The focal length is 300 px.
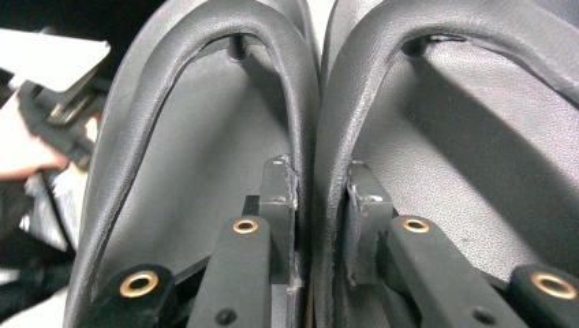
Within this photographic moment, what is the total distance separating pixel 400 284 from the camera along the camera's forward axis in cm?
6.8

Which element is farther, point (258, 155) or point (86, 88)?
point (86, 88)

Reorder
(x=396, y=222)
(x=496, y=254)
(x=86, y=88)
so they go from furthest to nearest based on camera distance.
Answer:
(x=86, y=88) > (x=496, y=254) > (x=396, y=222)

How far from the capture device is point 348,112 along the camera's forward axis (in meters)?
0.09

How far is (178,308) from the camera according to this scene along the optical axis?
6.2cm

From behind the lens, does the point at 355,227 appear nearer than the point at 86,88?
Yes

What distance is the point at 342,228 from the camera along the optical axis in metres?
0.09

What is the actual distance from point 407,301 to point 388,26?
0.08 metres

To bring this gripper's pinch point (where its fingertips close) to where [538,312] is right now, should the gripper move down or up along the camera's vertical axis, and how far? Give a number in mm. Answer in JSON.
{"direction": "down", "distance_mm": 18}

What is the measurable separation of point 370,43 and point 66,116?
30.1 cm

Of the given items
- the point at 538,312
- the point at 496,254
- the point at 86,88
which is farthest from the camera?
the point at 86,88

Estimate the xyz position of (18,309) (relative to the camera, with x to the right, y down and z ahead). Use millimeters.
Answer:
(-381, 205, 418)

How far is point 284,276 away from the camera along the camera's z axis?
8.3 cm

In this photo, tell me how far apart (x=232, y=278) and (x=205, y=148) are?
4.53 inches

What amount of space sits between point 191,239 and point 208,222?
12 millimetres

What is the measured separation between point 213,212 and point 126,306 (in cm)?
10.0

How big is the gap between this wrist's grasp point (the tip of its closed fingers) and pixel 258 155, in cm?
5.3

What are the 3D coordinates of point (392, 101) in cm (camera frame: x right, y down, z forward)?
(5.3, -3.2, 15.1)

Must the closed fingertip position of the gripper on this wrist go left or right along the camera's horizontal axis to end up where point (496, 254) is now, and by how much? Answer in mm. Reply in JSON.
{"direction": "right", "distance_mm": 74}

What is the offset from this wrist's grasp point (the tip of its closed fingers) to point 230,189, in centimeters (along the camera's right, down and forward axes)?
(-3.9, 0.5, 4.3)

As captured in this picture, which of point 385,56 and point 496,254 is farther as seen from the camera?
point 496,254

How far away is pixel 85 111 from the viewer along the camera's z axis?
0.951ft

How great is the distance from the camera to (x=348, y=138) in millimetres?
90

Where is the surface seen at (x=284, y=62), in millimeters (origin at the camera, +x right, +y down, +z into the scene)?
(-1, -38, 110)

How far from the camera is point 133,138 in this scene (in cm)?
11.1

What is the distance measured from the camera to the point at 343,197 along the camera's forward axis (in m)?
0.09
